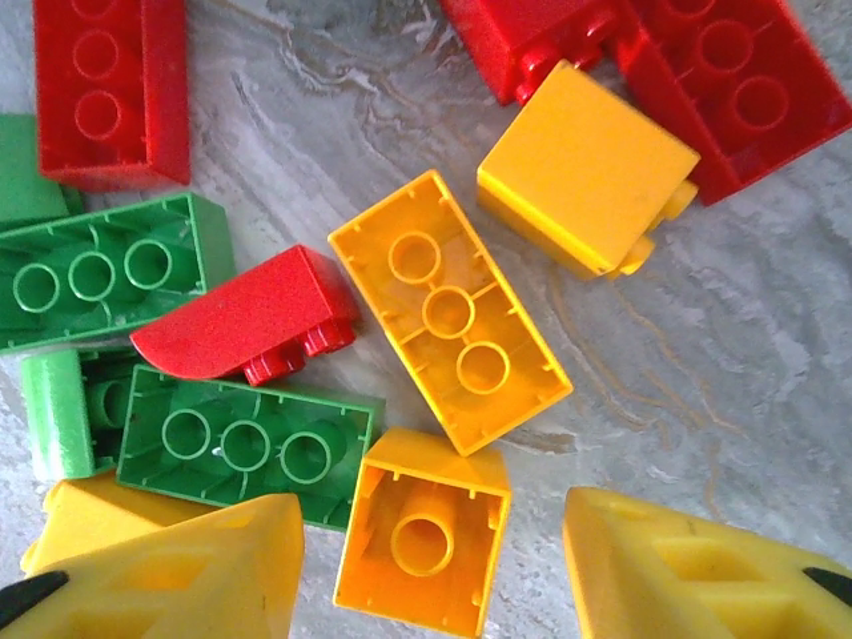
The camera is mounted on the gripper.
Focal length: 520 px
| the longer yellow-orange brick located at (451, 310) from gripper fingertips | 5.4 centimeters |
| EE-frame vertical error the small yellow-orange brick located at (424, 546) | 2.6 centimeters down |
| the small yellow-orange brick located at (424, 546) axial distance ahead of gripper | 1.6 centimeters |
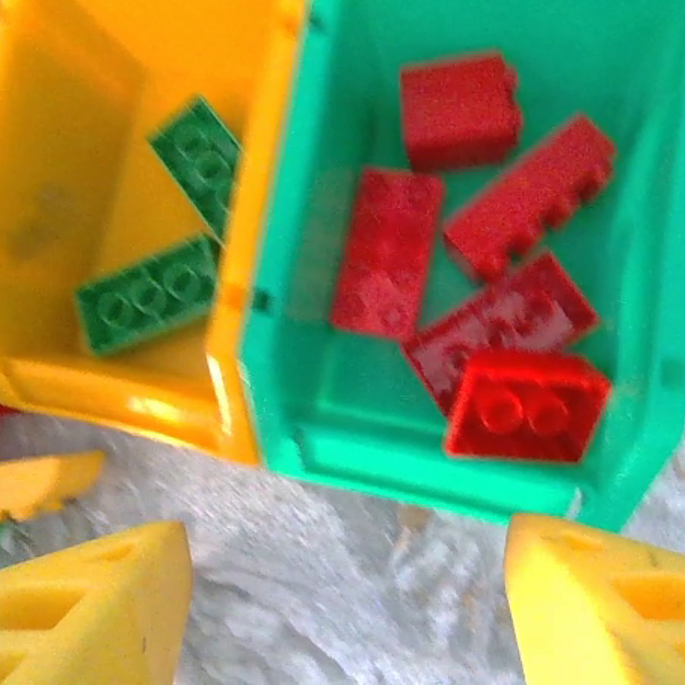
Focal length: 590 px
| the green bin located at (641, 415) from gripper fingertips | 9.6 centimeters |
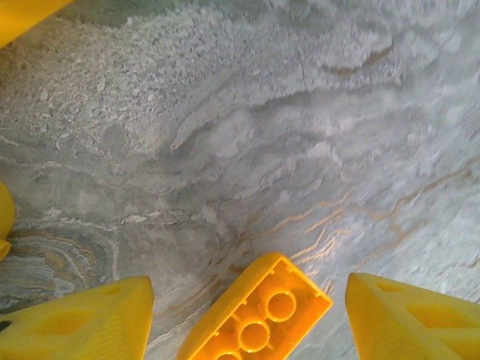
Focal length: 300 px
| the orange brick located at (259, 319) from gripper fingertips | 3.4 centimeters |
